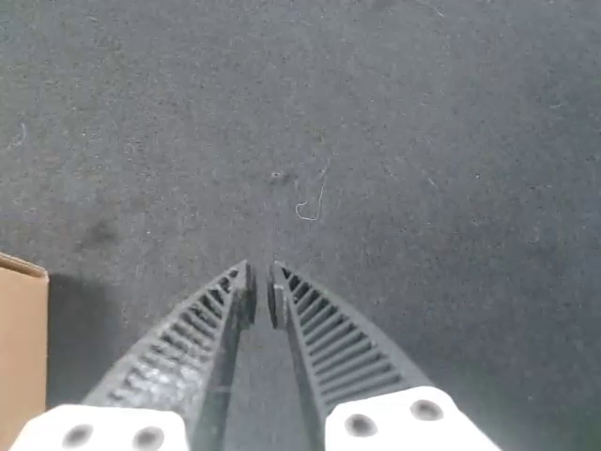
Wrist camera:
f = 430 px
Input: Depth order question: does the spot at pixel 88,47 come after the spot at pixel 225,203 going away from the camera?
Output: yes
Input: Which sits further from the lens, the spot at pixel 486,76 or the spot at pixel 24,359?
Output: The spot at pixel 486,76, I'd say.
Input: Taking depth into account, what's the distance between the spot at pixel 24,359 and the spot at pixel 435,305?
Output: ~16.1 cm
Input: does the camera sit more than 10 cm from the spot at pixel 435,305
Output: yes
